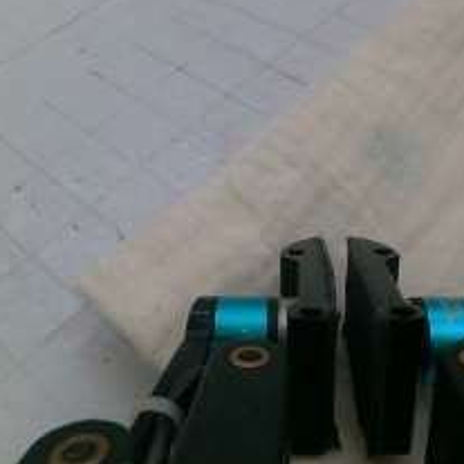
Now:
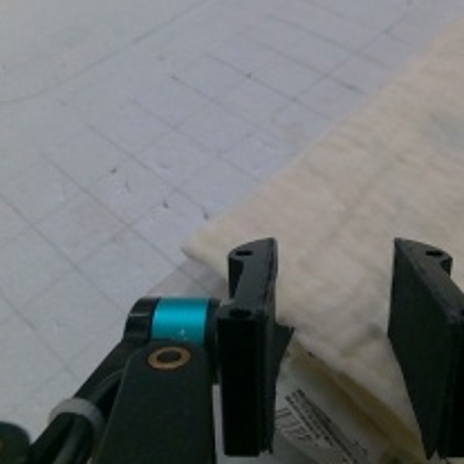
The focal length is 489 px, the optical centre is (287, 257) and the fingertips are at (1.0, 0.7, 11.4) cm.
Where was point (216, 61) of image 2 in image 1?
[144, 52]
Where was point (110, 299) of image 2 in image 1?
[3, 346]
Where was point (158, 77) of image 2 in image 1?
[77, 73]
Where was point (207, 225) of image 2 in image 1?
[105, 255]
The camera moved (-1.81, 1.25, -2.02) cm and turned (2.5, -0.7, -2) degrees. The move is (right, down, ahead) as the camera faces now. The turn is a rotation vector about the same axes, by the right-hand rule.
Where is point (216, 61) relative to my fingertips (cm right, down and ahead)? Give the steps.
Same point in image 1: (144, 52)
Lens distortion: small
With the camera's turn undone = (144, 52) rotated by (-2.5, 0.7, 2) degrees = (160, 73)
Shift in x = 160 - 216 = -56 px
Pixels from centre = 160 - 287 = -127 px
Depth = (focal length * move right - pixels from centre * move ahead) / shift = (489 * (-1.81) - (-127) * (-2.02)) / (-56) = (-885.09 - 256.54) / (-56) = -1141.63 / (-56) = 20.4 cm
Right of the camera = (x - centre x) * depth / focal length = (216 - 287) * 20.4 / 489 = -3.0 cm
Down from the camera = (y - centre y) * depth / focal length = (61 - 257) * 20.4 / 489 = -8.2 cm
Offset = (right, down, depth) - fingertips = (-3.0, -8.2, 20.4) - (1.0, 0.7, 11.4) = (-4.0, -8.9, 9.0) cm
Would the fingertips close on that exact spot? no
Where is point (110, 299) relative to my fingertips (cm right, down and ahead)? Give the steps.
Same point in image 1: (3, 346)
Lens distortion: small
With the camera's turn undone = (3, 346) rotated by (-2.5, 0.7, 2) degrees = (5, 358)
Shift in x = 5 - 110 = -105 px
Pixels from centre = 5 - 287 = -282 px
Depth = (focal length * move right - pixels from centre * move ahead) / shift = (489 * (-1.81) - (-282) * (-2.02)) / (-105) = (-885.09 - 569.64) / (-105) = -1454.73 / (-105) = 13.9 cm
Right of the camera = (x - centre x) * depth / focal length = (110 - 287) * 13.9 / 489 = -5.0 cm
Down from the camera = (y - centre y) * depth / focal length = (299 - 257) * 13.9 / 489 = 1.2 cm
Offset = (right, down, depth) - fingertips = (-5.0, 1.2, 13.9) - (1.0, 0.7, 11.4) = (-6.0, 0.5, 2.5) cm
Would the fingertips close on that exact spot? no
